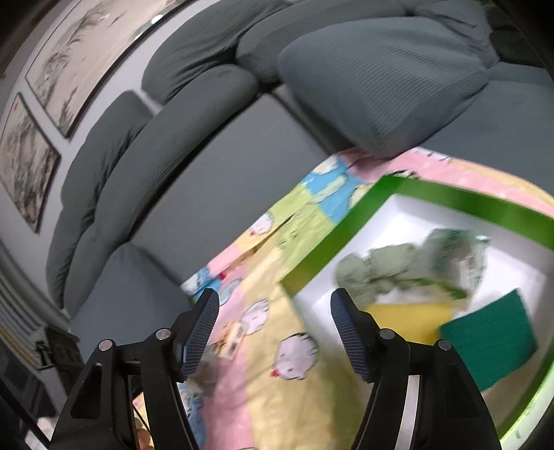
Prompt: what is distance of the spot at <290, 150> to the camera
Response: Roughly 54.1 centimeters.

Prompt: Could you check if the spot at <198, 341> is closer to the camera than 4.1 centimeters? Write 1 for yes and 0 for no.
Response: 0

Prompt: Please verify whether the lens is less than 15 centimeters from the spot at <356, 113>. Write 1 for yes and 0 for no.
Response: 0

